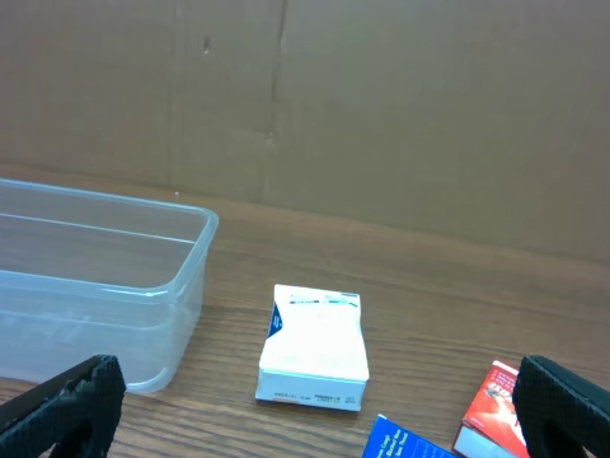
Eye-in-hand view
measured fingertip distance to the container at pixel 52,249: 38.2 centimetres
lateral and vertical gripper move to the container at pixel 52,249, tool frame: 24.8 centimetres left and 10.9 centimetres down
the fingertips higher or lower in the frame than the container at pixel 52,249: lower
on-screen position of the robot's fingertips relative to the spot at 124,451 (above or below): above
